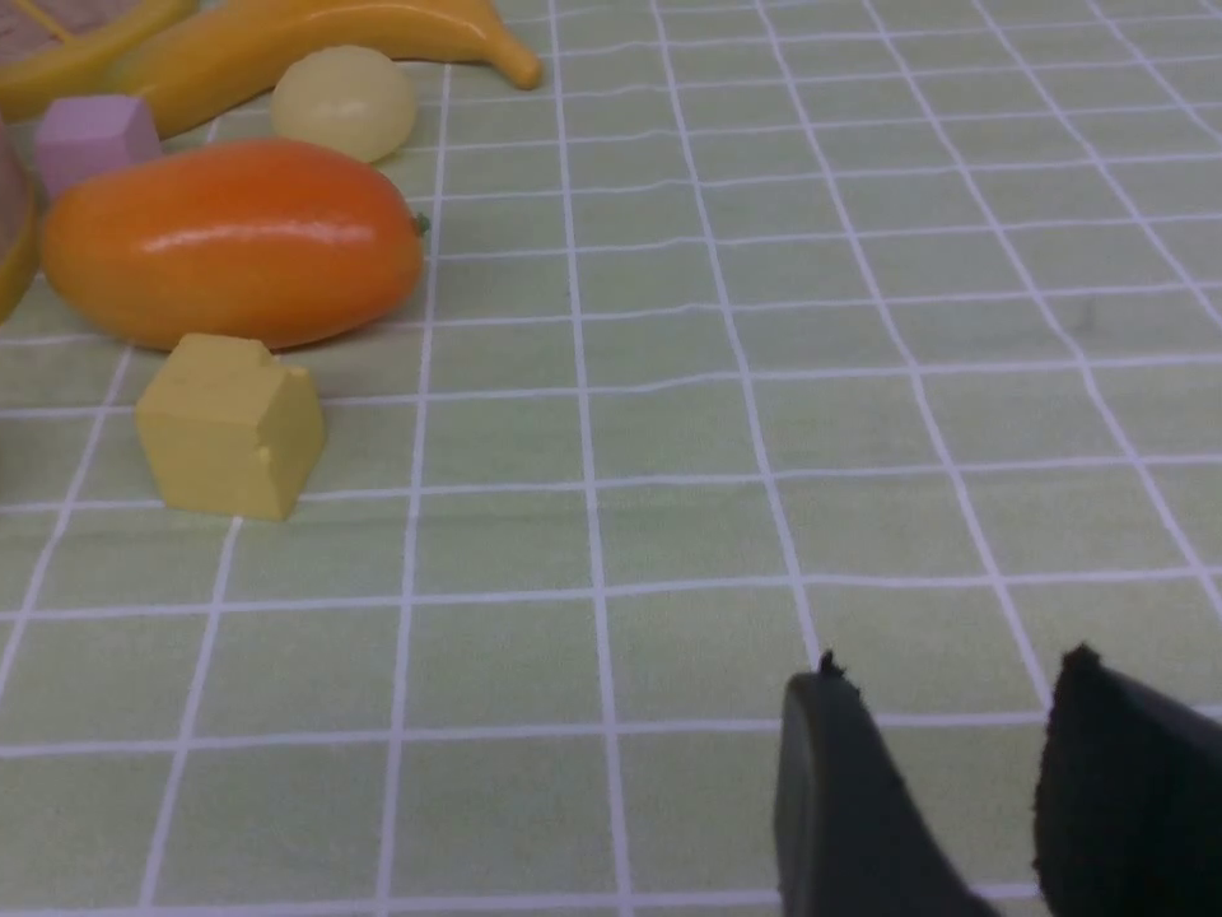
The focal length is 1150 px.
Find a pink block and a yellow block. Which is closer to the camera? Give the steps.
Pink block: pixel (96, 131), depth ≈ 41.0 cm
Yellow block: pixel (225, 412), depth ≈ 29.8 cm
Comparison: 29.8 < 41.0
Closer: yellow block
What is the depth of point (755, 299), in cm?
37.6
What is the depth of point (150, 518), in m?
0.322
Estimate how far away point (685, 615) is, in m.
0.286
